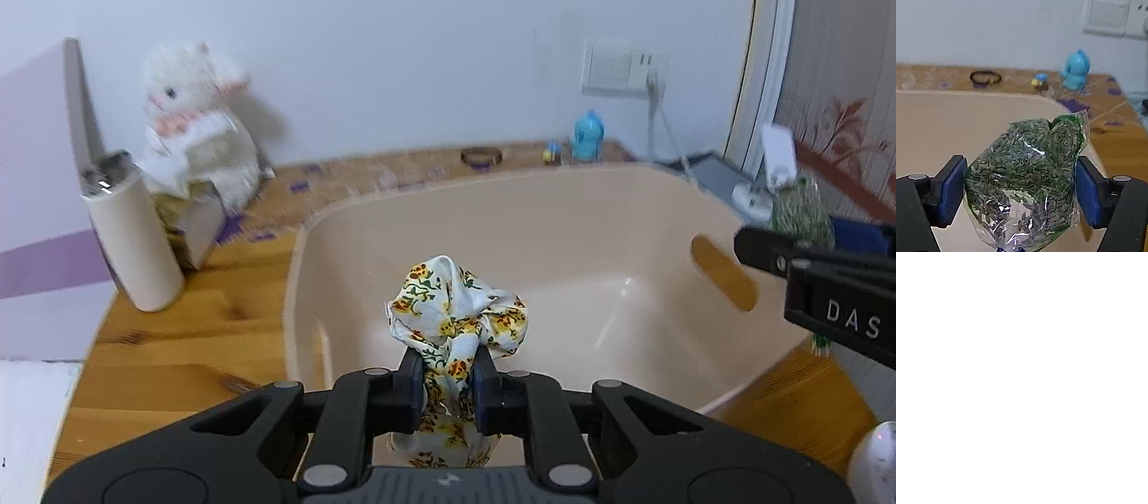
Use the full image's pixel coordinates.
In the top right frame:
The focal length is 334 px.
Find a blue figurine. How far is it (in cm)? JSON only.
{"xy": [1073, 71], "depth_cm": 59.6}
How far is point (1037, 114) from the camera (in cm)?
32.4
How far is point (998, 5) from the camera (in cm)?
62.0
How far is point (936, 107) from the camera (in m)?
0.320
